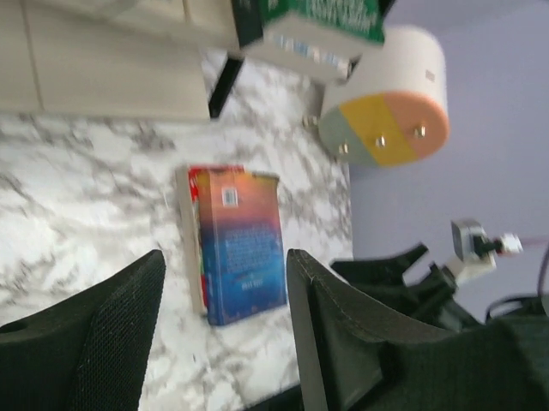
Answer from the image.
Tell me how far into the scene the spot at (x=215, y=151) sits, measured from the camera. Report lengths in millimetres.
about 563mm
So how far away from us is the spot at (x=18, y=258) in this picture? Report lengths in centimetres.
about 32.7cm
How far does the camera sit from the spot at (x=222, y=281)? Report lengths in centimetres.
about 48.4cm
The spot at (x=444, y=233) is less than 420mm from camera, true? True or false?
false
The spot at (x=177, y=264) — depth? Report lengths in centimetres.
about 48.1cm
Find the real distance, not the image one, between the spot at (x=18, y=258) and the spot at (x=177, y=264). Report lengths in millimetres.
about 192mm
